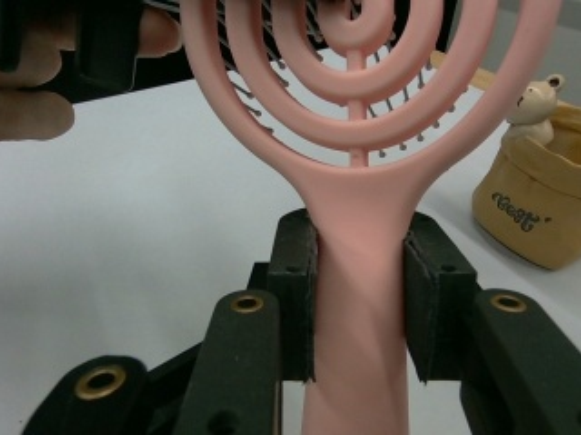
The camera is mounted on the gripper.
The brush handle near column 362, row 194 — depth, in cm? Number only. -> 7.7
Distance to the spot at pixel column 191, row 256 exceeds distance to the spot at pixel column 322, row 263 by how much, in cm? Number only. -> 18.8
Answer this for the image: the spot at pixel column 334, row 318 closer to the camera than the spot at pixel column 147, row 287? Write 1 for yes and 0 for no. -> 1
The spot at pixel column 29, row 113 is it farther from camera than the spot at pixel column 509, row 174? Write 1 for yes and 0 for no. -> 0
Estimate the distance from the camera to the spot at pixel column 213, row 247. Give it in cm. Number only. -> 27.2
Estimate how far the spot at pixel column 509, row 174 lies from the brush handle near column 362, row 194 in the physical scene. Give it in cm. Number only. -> 19.4
